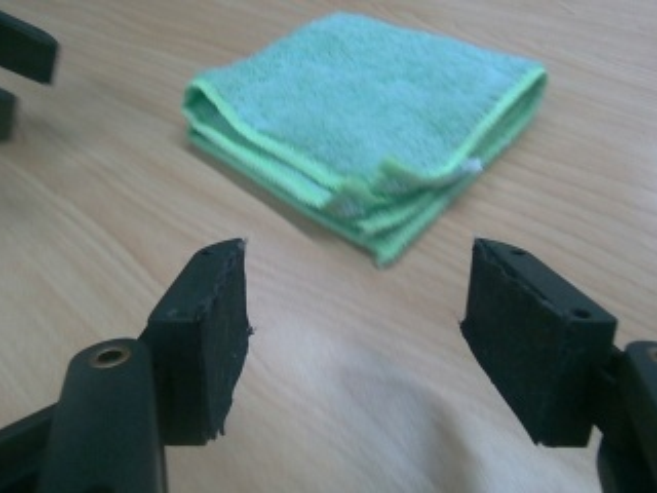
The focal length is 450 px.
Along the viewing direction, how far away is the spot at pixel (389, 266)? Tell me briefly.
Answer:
It's roughly 16.1 centimeters from the lens.
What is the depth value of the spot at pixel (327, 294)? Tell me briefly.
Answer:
Looks like 15.4 centimeters.
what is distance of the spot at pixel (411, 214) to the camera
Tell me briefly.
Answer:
It's 16.5 centimeters away.
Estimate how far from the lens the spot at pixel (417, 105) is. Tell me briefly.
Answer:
The camera is 19.0 centimeters from the spot at pixel (417, 105).
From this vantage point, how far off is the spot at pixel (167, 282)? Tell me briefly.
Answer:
16.2 centimeters.
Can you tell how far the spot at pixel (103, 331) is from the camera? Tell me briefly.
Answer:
I'd say 15.0 centimeters.
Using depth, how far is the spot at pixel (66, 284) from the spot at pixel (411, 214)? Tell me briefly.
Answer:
I'd say 13.2 centimeters.
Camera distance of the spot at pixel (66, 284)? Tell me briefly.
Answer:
Roughly 16.5 centimeters.
